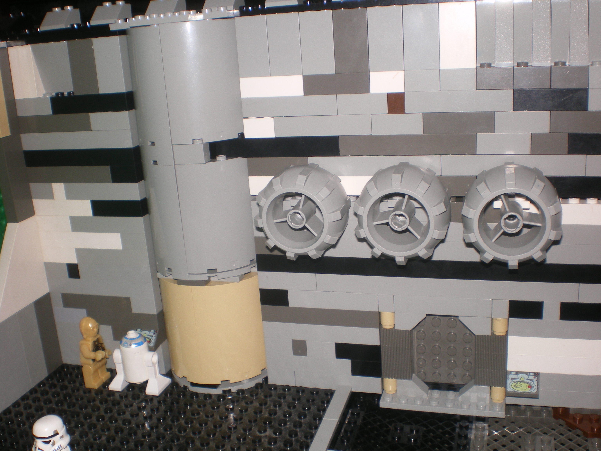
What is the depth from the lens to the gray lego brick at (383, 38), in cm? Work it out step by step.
Edge pixels: (384, 6), (387, 70)
Actual size across the line of sight ≈ 3.0 cm
Size in pixels = √((387 - 384)² + (70 - 6)²) = 64 px
Focal length ≈ 660 px
Depth = focal length × actual size / size in pixels = 660 × 3.0 / 64 = 30.9 cm
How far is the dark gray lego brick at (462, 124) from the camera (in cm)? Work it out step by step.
Edge pixels: (423, 123), (494, 122)
Actual size across the line of sight ≈ 3.3 cm
Size in pixels = √((494 - 423)² + (123 - 122)²) = 71 px
Depth = focal length × actual size / size in pixels = 660 × 3.3 / 71 = 30.7 cm
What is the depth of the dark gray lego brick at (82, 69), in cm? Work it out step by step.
Edge pixels: (79, 39), (86, 94)
Actual size across the line of sight ≈ 2.9 cm
Size in pixels = √((86 - 79)² + (94 - 39)²) = 55 px
Depth = focal length × actual size / size in pixels = 660 × 2.9 / 55 = 34.8 cm
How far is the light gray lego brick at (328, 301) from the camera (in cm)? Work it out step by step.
Edge pixels: (288, 298), (378, 302)
Actual size across the line of sight ≈ 4.7 cm
Size in pixels = √((378 - 288)² + (302 - 298)²) = 90 px
Depth = focal length × actual size / size in pixels = 660 × 4.7 / 90 = 34.5 cm
